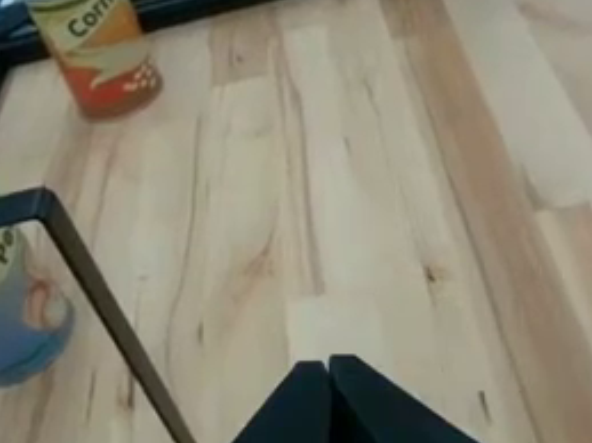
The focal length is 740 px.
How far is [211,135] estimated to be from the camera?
49.8 cm

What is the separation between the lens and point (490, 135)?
44.0cm

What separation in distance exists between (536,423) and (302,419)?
0.250m

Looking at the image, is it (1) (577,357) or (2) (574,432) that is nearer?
(2) (574,432)

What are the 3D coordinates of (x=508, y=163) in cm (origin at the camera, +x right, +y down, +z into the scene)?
(11.7, -3.2, 41.9)

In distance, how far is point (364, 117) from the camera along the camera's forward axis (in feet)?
1.564

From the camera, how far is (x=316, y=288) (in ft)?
1.252

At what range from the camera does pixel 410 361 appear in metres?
0.338

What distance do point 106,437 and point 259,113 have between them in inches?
9.82

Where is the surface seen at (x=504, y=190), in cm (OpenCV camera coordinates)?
(11.0, -1.6, 40.5)

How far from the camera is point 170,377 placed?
0.359 metres

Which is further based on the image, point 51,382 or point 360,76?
point 360,76

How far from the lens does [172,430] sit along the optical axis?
0.236m

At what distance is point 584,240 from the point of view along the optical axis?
0.369 m

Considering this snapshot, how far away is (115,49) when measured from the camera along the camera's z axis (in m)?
0.509

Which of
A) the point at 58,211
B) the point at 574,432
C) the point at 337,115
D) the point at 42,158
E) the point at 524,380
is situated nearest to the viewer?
the point at 58,211

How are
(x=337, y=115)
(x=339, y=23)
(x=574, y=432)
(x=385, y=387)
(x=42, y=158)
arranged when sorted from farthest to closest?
1. (x=339, y=23)
2. (x=42, y=158)
3. (x=337, y=115)
4. (x=574, y=432)
5. (x=385, y=387)

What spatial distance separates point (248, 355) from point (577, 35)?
305 millimetres

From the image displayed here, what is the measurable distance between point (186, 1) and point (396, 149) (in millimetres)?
265

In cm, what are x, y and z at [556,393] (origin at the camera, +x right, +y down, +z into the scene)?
(10.8, 7.2, 31.2)

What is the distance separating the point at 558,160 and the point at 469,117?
0.065 metres

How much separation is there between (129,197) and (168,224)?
1.71 inches

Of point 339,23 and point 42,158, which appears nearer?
point 42,158
